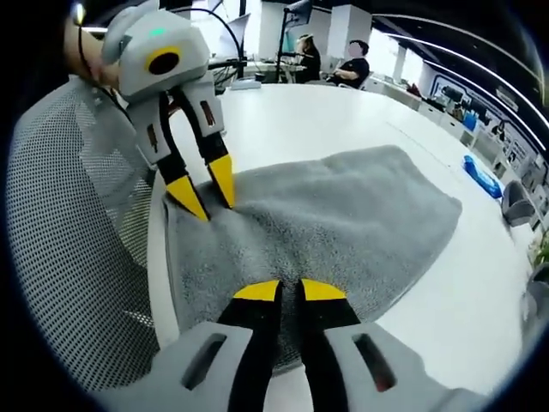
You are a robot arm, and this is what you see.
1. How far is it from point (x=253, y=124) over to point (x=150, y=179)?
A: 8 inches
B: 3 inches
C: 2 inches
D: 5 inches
A
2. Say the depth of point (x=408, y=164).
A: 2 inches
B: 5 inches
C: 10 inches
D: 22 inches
C
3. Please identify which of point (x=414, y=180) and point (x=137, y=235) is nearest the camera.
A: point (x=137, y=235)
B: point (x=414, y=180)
A
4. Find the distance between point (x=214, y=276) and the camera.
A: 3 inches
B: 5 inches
B
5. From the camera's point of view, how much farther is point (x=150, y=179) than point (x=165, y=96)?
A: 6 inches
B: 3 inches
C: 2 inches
B
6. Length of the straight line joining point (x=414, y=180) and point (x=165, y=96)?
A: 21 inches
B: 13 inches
B
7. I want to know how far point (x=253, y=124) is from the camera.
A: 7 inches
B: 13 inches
B
